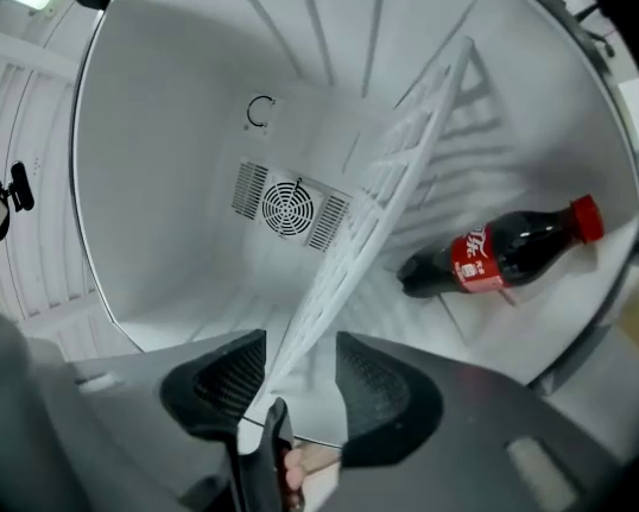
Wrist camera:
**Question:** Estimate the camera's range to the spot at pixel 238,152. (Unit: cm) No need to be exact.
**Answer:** 23 cm

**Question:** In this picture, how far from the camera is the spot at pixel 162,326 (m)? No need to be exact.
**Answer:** 0.19 m

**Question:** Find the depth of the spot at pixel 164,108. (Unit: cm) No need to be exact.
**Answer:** 11 cm

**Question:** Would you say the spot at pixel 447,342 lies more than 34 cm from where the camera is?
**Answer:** No

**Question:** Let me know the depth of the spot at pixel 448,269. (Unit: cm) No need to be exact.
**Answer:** 16 cm

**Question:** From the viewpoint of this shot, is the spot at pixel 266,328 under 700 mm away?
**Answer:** Yes

